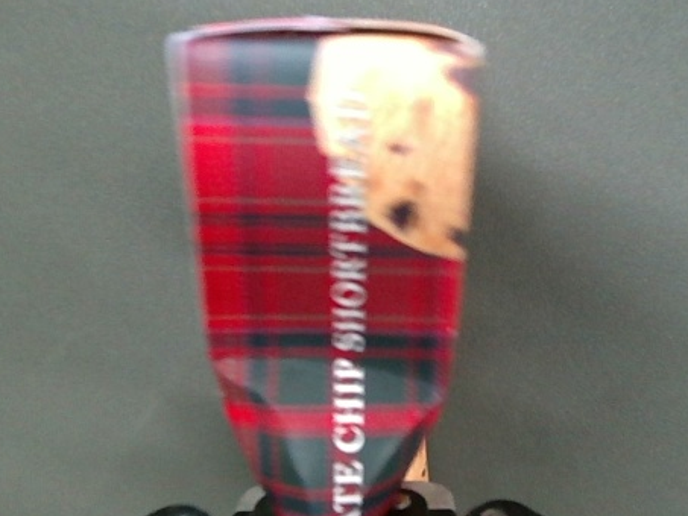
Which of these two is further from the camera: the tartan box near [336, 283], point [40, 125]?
Point [40, 125].
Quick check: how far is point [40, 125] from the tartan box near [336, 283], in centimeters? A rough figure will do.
10 cm.
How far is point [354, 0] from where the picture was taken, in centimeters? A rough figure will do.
13 cm.
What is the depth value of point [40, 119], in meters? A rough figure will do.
0.15 m.
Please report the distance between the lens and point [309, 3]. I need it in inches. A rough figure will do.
5 in.
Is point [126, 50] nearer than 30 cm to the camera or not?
Yes.
